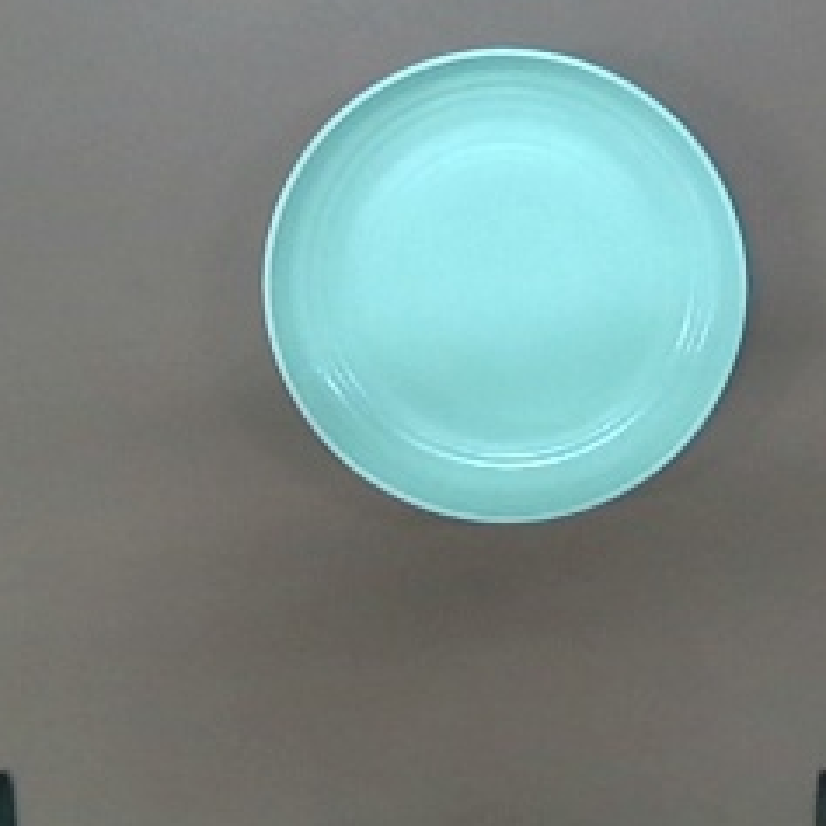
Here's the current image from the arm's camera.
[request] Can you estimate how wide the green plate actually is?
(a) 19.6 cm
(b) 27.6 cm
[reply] (a) 19.6 cm
